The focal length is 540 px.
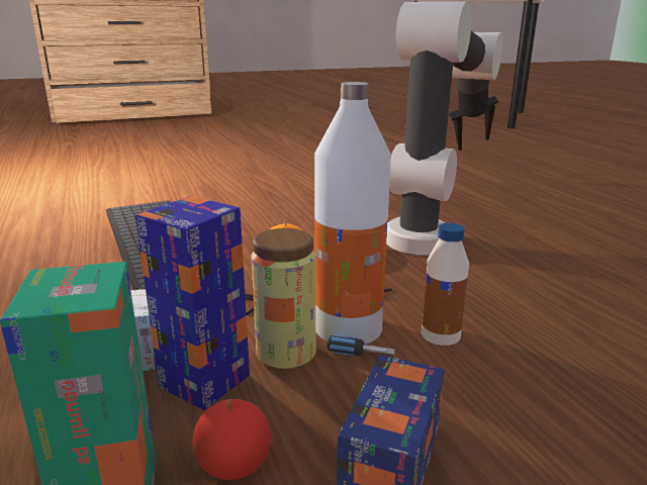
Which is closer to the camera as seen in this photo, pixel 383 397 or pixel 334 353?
pixel 383 397

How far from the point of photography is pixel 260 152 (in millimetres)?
1642

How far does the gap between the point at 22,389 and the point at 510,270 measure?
0.725 meters

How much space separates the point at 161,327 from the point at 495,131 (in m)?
1.662

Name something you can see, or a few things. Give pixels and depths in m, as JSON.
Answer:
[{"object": "box", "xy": [391, 425], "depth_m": 0.440}, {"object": "jar", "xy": [284, 297], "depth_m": 0.590}, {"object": "bottle", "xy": [445, 287], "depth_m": 0.650}]

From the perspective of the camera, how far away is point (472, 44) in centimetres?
93.3

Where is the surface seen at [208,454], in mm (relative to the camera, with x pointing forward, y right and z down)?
(454, -96, 177)

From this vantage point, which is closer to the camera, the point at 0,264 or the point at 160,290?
the point at 160,290

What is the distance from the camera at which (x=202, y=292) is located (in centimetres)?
52.4

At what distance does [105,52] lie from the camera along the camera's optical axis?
2051 millimetres

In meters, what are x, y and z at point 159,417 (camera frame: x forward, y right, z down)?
(0.556, -0.168, 0.179)

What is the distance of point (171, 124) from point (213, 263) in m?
1.653

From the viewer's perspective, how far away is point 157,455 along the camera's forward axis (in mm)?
508

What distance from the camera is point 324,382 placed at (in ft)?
2.002

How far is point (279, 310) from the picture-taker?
0.596 metres

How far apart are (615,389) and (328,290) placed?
338 mm

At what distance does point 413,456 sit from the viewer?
0.410 meters

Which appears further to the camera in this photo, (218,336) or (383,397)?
(218,336)
